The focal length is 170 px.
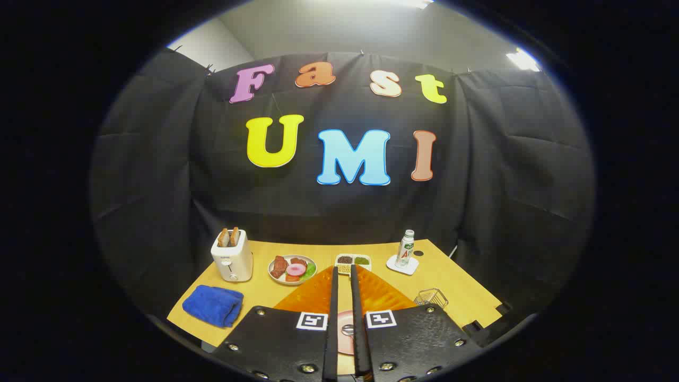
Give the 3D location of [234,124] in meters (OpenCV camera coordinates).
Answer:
(-0.570, -0.447, 0.713)

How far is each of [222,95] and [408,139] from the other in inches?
43.61

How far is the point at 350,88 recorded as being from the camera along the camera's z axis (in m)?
0.730

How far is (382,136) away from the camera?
0.799m

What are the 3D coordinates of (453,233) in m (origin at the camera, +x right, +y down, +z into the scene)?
(0.718, 0.260, 0.939)

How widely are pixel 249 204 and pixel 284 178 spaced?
246 millimetres

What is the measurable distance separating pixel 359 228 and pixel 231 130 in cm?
91.5

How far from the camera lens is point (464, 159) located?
847mm

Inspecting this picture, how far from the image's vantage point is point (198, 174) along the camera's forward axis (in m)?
0.734

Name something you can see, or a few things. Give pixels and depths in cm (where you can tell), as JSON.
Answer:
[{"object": "wire cutlery holder", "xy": [431, 298]}, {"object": "white toaster", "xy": [232, 259], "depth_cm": 42.6}, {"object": "orange placemat", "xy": [311, 297]}, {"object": "bottle", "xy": [407, 249], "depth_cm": 65.3}, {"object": "wooden table", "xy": [467, 292], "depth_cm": 43.9}, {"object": "pink plate", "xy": [344, 339]}]

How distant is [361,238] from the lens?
0.894 meters

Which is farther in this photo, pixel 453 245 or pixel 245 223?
pixel 453 245

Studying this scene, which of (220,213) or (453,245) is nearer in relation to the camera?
(220,213)

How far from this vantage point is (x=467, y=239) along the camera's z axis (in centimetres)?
85.8

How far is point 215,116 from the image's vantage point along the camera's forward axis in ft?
2.236

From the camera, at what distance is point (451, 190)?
88.8 centimetres

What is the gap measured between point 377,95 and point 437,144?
1.480ft
